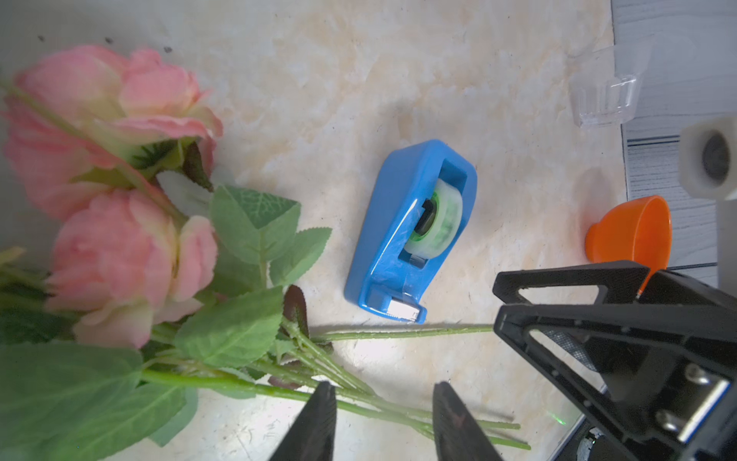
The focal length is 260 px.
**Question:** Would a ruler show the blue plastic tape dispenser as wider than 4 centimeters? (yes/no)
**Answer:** yes

